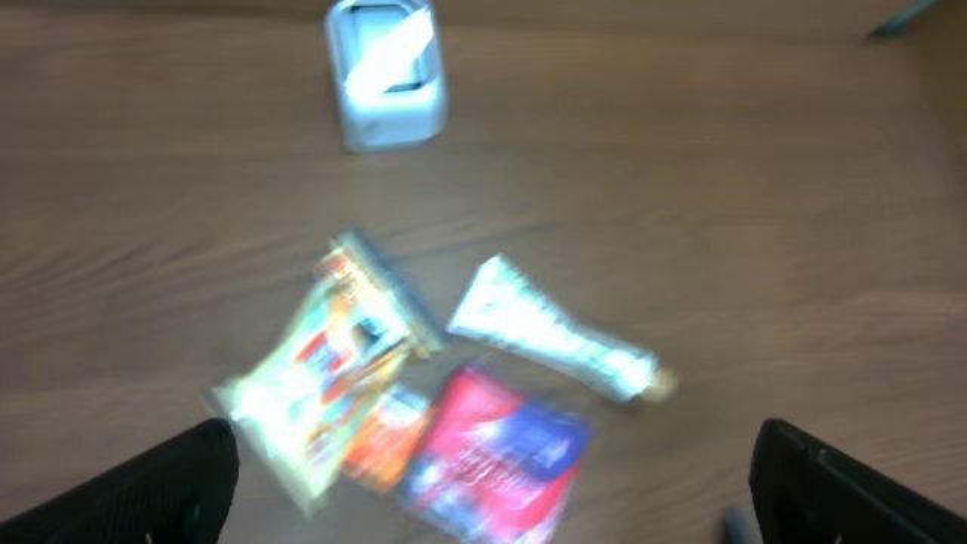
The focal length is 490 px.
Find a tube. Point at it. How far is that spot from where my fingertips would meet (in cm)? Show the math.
Where the fingertips would meet: pixel (480, 447), depth ≈ 9.5 cm
Tube: pixel (505, 316), depth ≈ 48.7 cm
Forward = object depth - fingertip depth = 48.7 - 9.5 = 39.2 cm
Right of the fingertips ≈ 2.1 cm
Down from the fingertips ≈ 0.9 cm
Straight-line distance = sqrt(forward^2 + right^2 + down^2) = sqrt(39.2^2 + 2.1^2 + 0.9^2) = 39.3 cm
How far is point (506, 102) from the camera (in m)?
0.56
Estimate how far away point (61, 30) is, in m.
0.48
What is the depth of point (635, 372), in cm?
49.3
